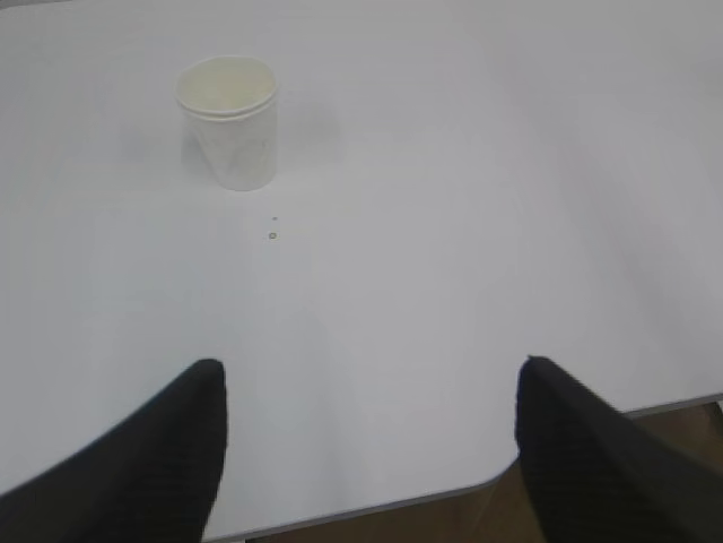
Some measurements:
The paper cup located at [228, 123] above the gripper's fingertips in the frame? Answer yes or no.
Yes
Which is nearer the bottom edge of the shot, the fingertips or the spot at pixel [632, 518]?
The spot at pixel [632, 518]
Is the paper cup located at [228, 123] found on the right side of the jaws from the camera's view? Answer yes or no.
No
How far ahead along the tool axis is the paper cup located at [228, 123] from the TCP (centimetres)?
31 centimetres
